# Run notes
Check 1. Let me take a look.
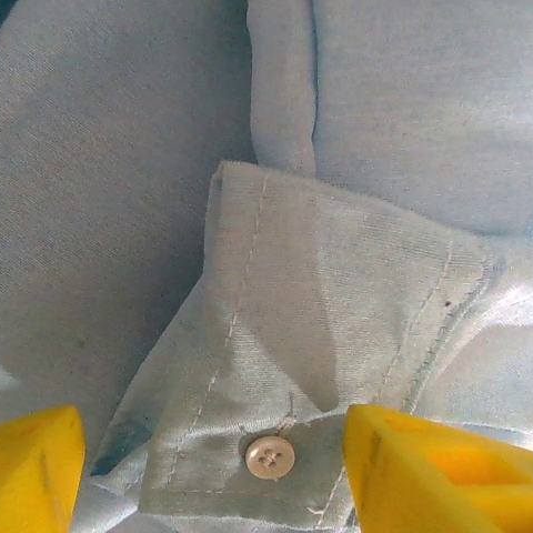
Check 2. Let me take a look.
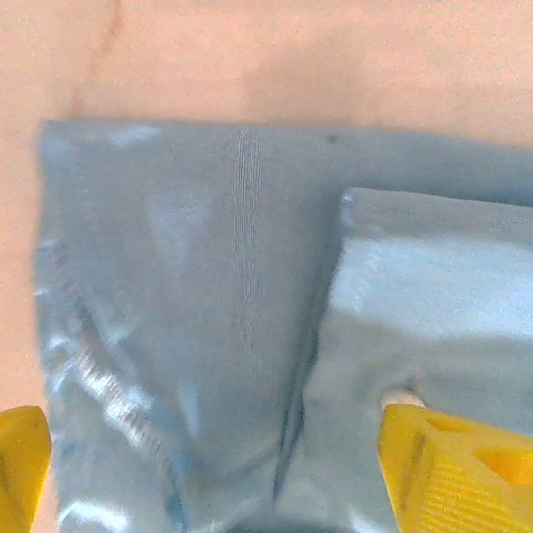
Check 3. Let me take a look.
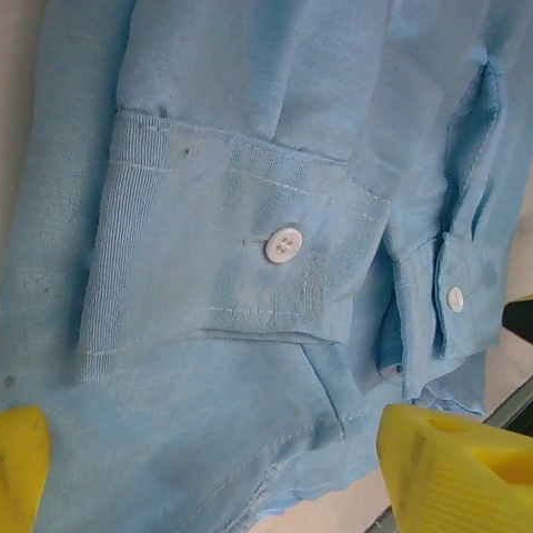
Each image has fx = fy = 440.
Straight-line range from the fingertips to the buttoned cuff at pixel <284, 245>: 5.4 cm.
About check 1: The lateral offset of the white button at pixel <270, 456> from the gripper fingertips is 1.2 cm to the right.
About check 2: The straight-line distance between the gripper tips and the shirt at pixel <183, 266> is 4.9 cm.
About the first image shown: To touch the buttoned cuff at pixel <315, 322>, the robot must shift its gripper 2.0 cm to the right, 2.4 cm up and 0.4 cm forward.
